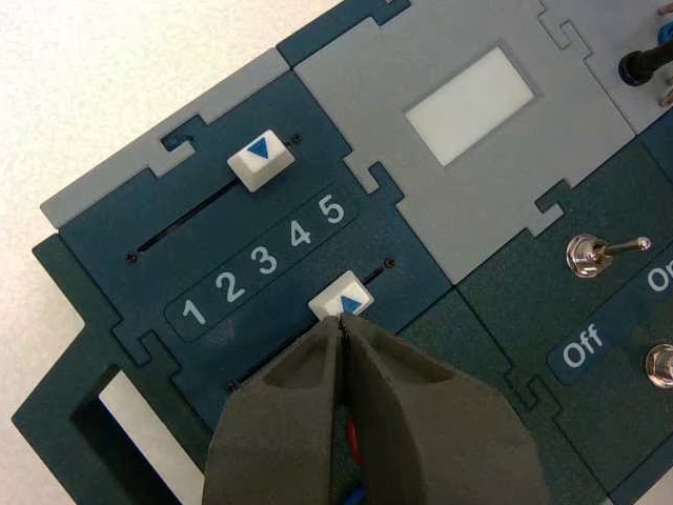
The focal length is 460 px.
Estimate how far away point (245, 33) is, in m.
0.169
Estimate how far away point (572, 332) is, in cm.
17.3
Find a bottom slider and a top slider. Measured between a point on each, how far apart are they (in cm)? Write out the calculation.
Bottom slider: at (343, 297), depth ≈ 15.6 cm
Top slider: at (261, 161), depth ≈ 14.6 cm
Gap in the image plane ≈ 5.2 cm
Depth gap = 15.6 - 14.6 = 1.0 cm
Total distance = √(gap in the image plane² + depth gap²) = √(5.2² + 1.0²) = 5.3 cm
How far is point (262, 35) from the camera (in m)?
0.169
